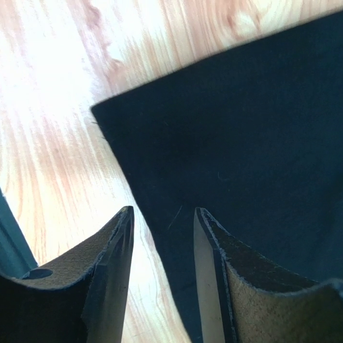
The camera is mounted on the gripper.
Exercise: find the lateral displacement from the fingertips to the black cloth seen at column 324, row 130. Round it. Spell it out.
Right by ten centimetres
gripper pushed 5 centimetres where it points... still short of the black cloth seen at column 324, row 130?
Yes
